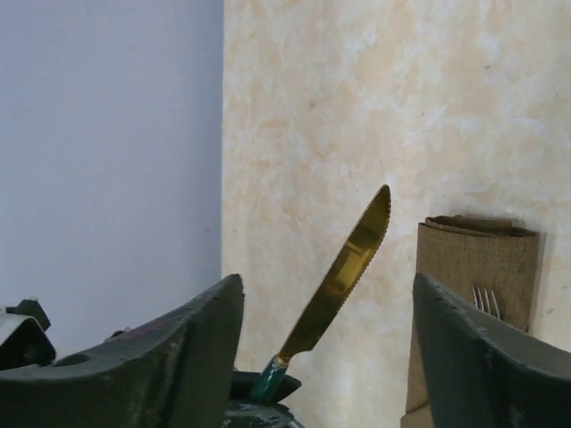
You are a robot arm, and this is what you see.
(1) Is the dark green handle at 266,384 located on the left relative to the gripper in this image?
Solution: Yes.
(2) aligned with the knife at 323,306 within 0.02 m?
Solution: No.
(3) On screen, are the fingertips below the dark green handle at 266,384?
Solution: No.
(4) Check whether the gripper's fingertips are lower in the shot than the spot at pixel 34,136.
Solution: Yes.
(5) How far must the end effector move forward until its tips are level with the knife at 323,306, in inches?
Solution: 0.3 in.
